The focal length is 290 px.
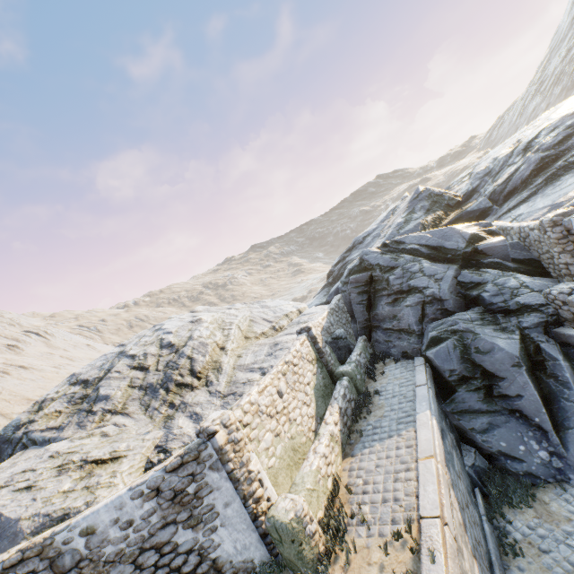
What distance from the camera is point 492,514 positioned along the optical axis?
7816 mm

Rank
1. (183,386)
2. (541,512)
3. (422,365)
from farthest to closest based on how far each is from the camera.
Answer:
1. (183,386)
2. (422,365)
3. (541,512)

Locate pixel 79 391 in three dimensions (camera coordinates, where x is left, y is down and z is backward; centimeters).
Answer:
(1060, 534, -1466)

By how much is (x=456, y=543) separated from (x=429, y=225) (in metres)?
15.7

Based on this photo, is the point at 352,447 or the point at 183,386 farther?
the point at 183,386

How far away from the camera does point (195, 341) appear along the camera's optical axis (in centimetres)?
1527

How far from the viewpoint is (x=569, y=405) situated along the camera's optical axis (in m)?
8.05

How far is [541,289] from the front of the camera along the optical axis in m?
9.57

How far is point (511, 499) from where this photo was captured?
8.09 metres

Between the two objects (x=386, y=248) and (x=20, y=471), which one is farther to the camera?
(x=386, y=248)

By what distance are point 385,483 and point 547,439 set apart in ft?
18.2

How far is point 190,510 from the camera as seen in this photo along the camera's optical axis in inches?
228

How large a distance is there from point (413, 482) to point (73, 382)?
1742 cm

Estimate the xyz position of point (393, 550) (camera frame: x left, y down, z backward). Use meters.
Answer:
(-1.91, 4.72, -5.14)

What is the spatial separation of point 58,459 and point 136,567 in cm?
568

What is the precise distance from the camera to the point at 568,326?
870 cm

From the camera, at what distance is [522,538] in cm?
720

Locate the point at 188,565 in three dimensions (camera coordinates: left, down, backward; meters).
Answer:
(1.96, 5.57, -5.74)

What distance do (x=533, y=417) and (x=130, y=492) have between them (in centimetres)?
1072

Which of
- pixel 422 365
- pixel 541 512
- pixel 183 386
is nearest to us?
pixel 541 512

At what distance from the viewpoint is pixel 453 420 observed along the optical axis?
32.0ft

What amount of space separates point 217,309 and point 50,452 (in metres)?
14.1

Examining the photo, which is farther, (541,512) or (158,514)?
(541,512)
